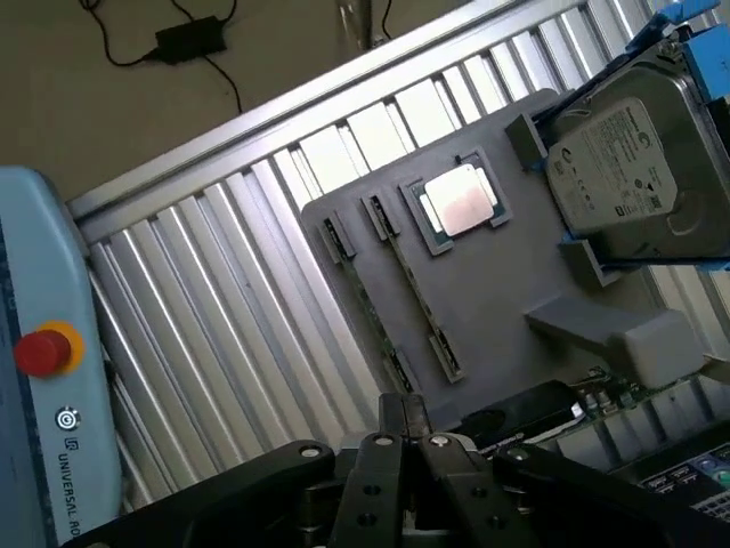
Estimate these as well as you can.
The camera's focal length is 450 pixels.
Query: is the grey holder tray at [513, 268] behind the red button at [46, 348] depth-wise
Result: yes
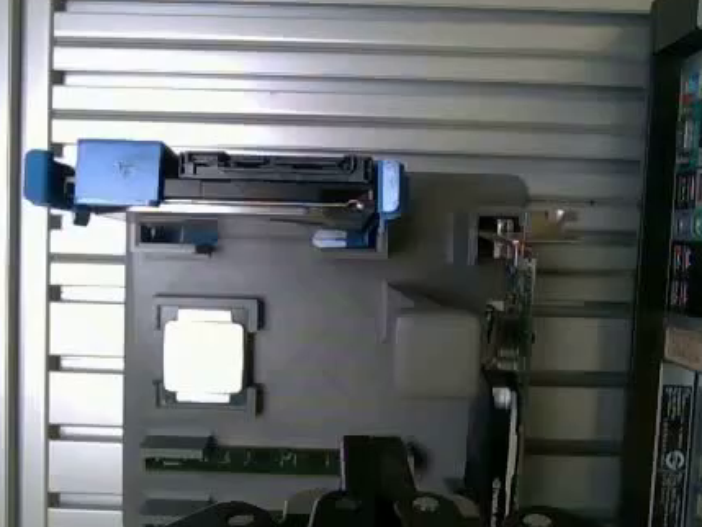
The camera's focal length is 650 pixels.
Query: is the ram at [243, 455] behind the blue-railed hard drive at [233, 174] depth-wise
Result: yes
